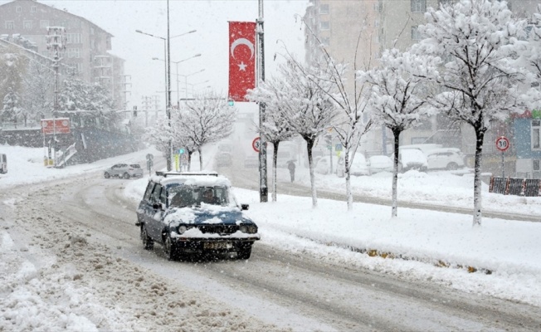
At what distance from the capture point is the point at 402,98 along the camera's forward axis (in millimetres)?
14344

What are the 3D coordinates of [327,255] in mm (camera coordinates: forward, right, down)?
(12328, 1174, 1842)

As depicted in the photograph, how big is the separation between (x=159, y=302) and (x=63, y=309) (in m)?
1.24

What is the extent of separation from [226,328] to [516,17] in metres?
9.70

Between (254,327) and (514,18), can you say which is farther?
(514,18)

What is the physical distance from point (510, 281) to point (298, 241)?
5831 millimetres

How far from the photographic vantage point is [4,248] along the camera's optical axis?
40.9ft

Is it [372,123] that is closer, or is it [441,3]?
[441,3]

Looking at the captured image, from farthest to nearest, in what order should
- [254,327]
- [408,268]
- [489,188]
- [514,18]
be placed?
[489,188]
[514,18]
[408,268]
[254,327]

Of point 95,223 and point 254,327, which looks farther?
point 95,223

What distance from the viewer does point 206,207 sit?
40.1 ft

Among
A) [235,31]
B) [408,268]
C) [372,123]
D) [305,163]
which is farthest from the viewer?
[305,163]

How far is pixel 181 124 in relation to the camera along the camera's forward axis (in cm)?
3659

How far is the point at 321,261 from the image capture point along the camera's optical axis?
11.6 m

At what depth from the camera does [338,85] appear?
17.5m

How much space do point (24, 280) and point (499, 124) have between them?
43084mm

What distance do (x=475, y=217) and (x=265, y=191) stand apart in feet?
34.9

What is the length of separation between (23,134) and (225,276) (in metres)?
67.8

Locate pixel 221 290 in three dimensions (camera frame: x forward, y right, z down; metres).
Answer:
(8.97, -0.73, 1.86)

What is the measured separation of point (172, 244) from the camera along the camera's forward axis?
1140 centimetres

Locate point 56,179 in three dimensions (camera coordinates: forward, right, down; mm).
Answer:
(46906, -16788, 1076)

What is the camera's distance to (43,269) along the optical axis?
10227 mm

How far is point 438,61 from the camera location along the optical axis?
41.9 ft
